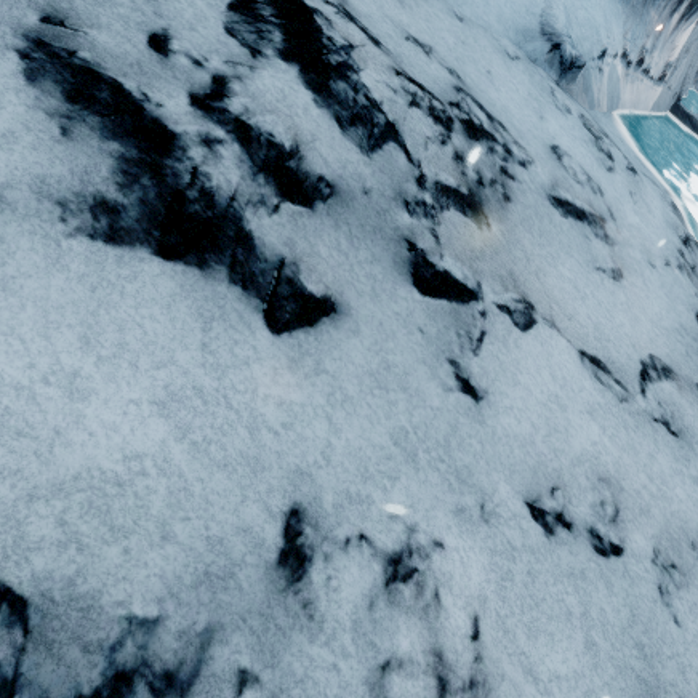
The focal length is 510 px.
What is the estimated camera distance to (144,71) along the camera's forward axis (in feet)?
12.3

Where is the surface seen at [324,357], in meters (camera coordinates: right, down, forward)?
(-0.16, 0.04, 3.65)

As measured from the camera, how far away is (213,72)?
13.2ft

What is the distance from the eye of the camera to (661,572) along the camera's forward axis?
4329 mm

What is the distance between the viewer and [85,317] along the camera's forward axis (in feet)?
9.96

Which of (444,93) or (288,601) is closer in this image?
(288,601)

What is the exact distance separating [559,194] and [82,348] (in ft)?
20.3

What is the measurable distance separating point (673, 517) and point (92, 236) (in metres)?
5.40

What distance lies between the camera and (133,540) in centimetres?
265

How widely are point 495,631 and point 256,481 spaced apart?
5.94 ft

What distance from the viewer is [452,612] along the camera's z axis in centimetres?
325

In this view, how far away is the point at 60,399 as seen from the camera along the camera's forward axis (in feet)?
9.20

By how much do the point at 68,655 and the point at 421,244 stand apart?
3.55 metres

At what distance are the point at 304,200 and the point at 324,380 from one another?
1465mm

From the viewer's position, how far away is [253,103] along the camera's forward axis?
4.07 meters

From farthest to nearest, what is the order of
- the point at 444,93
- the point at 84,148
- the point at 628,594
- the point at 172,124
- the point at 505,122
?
1. the point at 505,122
2. the point at 444,93
3. the point at 628,594
4. the point at 172,124
5. the point at 84,148

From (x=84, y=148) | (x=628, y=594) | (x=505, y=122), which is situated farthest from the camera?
(x=505, y=122)

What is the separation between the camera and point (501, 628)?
11.2ft

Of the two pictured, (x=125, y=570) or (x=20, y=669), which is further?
(x=125, y=570)

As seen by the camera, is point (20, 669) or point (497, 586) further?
point (497, 586)

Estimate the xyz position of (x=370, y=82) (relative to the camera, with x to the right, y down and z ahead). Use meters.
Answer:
(0.22, -2.66, 4.84)

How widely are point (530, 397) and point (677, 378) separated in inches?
119

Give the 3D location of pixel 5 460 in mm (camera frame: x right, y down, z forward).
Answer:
(-1553, 487, 2573)
